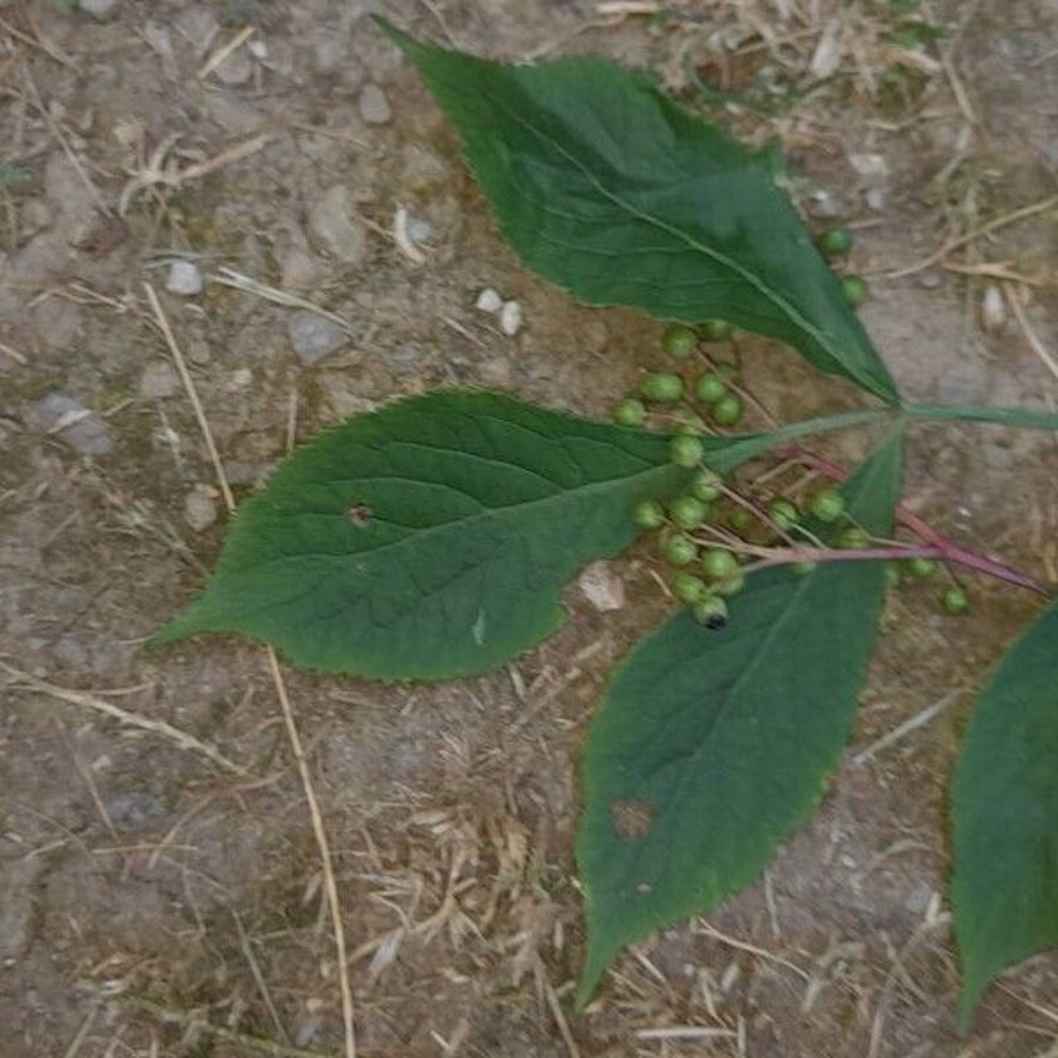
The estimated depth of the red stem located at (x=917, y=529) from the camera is 14 in.
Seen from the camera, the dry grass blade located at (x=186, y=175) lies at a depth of 14 in.
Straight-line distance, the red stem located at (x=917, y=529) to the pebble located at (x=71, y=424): 5 in.
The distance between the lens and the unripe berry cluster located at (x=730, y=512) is 14 in.
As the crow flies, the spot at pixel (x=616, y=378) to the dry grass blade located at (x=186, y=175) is 3 in.
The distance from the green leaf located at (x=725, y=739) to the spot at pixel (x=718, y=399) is 2 in.
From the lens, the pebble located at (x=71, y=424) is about 14 in away.
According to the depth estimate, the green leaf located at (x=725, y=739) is 14 in from the camera.
